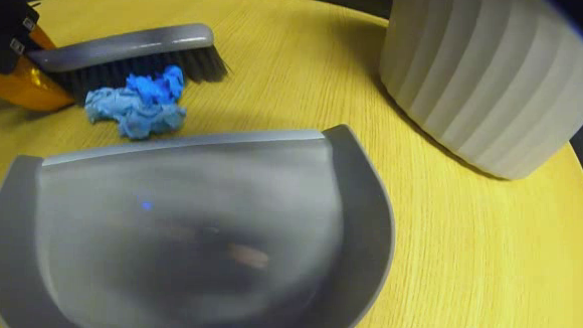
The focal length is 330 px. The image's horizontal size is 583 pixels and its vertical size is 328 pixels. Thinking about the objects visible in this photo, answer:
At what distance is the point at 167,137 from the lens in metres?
0.20

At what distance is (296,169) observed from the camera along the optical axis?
185mm

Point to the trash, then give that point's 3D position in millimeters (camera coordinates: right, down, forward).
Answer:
(138,104), at (-95, -49, 192)

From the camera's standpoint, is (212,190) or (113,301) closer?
(113,301)

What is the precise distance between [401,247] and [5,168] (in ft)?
0.88

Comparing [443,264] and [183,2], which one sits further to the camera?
[183,2]

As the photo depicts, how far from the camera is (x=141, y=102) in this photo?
0.638ft

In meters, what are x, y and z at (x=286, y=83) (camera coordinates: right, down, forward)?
(0.001, -0.073, 0.251)

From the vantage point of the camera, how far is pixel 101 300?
0.12 m

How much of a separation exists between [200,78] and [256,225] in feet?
0.46

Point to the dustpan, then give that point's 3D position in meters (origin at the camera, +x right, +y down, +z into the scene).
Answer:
(186, 255), at (-0.051, 0.051, 0.146)

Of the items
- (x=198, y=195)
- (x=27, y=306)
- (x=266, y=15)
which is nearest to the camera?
(x=27, y=306)

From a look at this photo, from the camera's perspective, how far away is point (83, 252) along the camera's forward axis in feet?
0.44

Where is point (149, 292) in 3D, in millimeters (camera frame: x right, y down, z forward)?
(-66, 69, 130)

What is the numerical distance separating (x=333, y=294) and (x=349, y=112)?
150mm

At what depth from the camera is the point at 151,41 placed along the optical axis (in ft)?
0.64

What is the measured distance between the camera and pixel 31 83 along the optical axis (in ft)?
0.52

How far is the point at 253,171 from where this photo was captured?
17.9 centimetres

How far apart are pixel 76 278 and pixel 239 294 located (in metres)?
0.09

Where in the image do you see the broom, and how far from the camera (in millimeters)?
[141, 59], 208 millimeters
